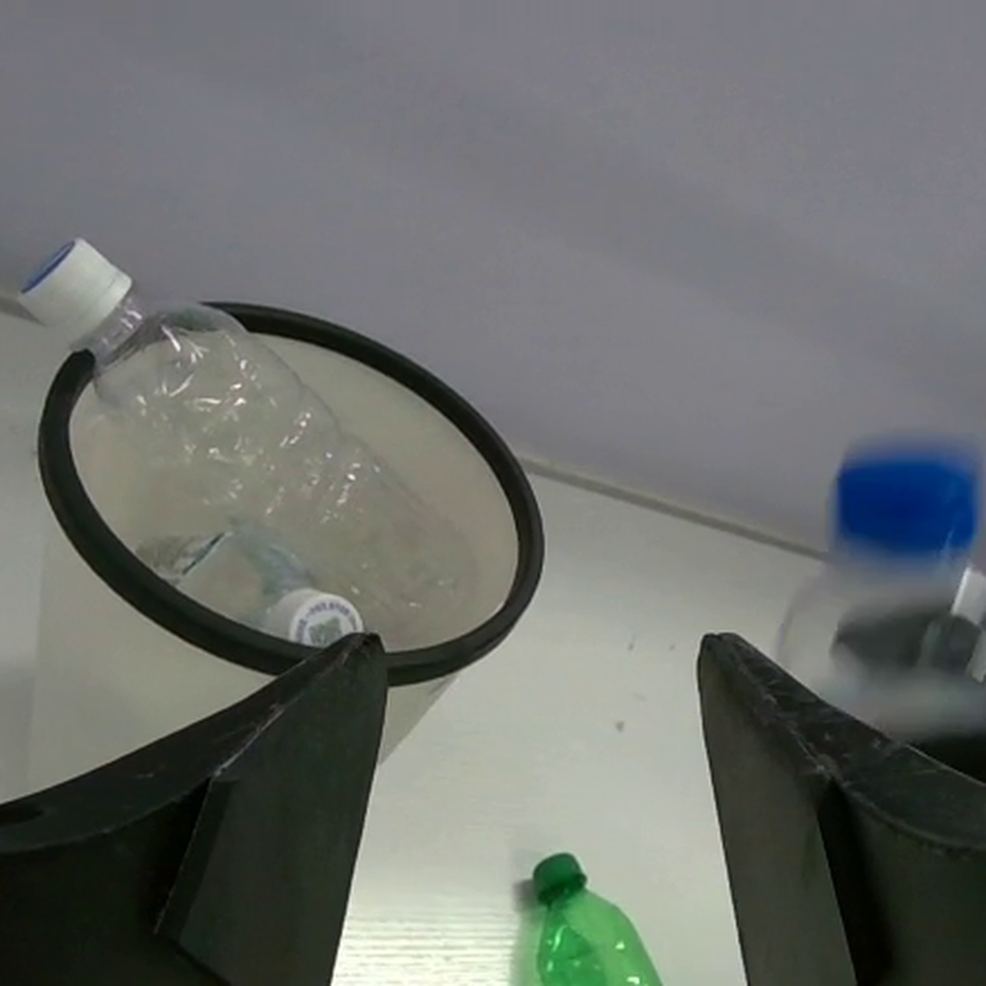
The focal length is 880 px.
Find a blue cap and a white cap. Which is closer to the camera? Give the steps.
Blue cap: at (906, 494), depth ≈ 19.3 cm
White cap: at (75, 291), depth ≈ 29.1 cm
Depths: 19.3 < 29.1
Closer to the camera: blue cap
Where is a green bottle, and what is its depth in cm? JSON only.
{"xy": [595, 966], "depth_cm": 49.1}
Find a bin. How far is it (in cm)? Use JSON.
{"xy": [140, 662], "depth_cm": 29.4}
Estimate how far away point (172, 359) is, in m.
0.316
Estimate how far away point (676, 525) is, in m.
0.918
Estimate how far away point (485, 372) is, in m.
0.807
